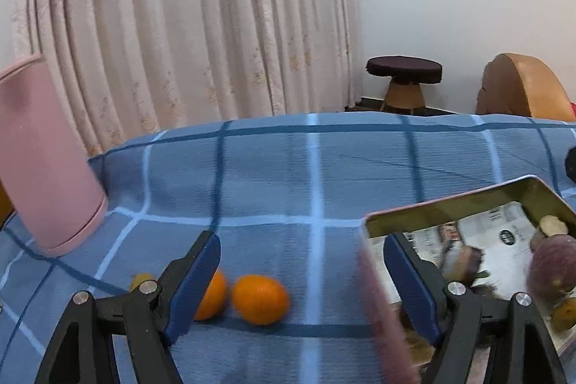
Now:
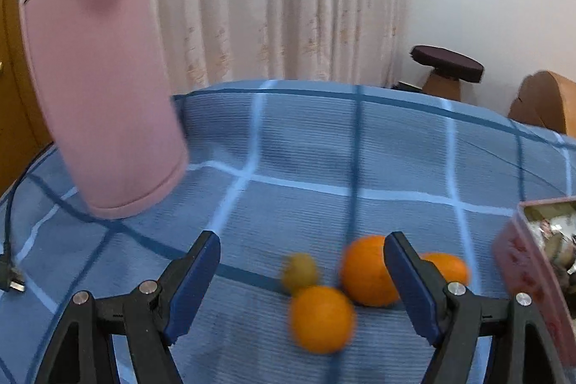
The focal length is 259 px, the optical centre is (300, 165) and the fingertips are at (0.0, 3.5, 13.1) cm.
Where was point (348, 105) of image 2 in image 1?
[212, 143]
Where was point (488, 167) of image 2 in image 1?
[365, 174]
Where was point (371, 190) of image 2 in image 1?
[230, 218]
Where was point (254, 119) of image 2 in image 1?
[145, 168]
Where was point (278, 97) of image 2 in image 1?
[161, 147]
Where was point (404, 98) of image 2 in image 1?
[266, 124]
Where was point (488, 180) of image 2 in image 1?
[364, 189]
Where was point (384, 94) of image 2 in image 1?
[247, 125]
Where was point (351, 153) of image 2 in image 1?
[215, 187]
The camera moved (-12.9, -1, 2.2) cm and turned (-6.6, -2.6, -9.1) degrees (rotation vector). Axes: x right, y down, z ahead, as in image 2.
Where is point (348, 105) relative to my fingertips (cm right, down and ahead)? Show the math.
Match in image 1: (212, 143)
Lens distortion: small
Corrected for the turn = (212, 143) rotated by (6.6, 2.6, 9.1) degrees = (230, 100)
Shift in x = 230 - 348 = -118 px
Pixels from centre = 230 - 300 = -70 px
Depth = (focal length · move right - pixels from centre · move ahead) / shift = (259 · (-12.9) - (-70) · 2.2) / (-118) = (-3341.1 - (-154)) / (-118) = -3187.1 / (-118) = 27.0 cm
Right of the camera ≈ 5.2 cm
Down from the camera ≈ -6.5 cm
From the fingertips = (right, down, depth) - fingertips = (5.2, -6.5, 27.0) - (0.0, 3.5, 13.1) = (5.2, -10.0, 13.9) cm
Between the fingers? no
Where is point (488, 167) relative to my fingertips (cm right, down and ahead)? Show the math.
Match in image 1: (365, 174)
Lens distortion: too large to triangulate
Depth by eye ≈ 22.9 cm
Right of the camera ≈ 20.7 cm
Down from the camera ≈ 0.1 cm
From the fingertips = (right, down, depth) - fingertips = (20.7, 0.1, 22.9) - (0.0, 3.5, 13.1) = (20.7, -3.4, 9.8) cm
Between the fingers? no
